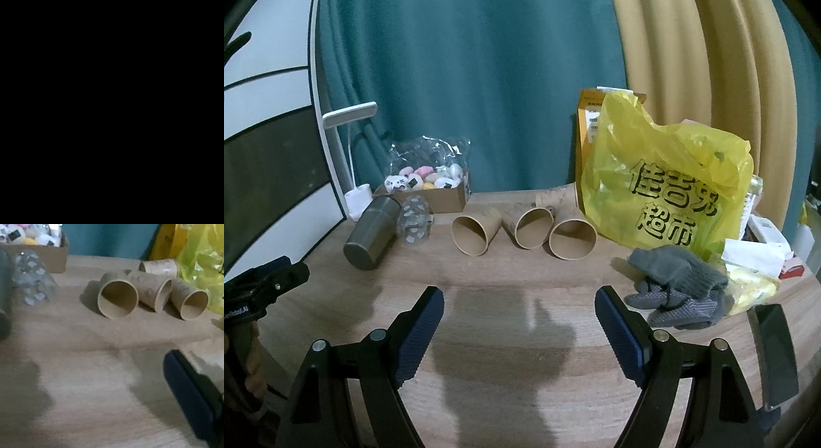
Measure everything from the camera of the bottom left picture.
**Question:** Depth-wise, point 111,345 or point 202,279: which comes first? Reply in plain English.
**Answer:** Point 111,345 is nearer the lens.

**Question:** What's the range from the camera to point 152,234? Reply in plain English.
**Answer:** About 23 inches.

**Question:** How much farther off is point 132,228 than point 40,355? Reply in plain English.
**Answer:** It's 10 inches deeper.

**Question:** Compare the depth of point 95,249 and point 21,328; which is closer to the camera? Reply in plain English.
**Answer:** Point 21,328, by the look of it.

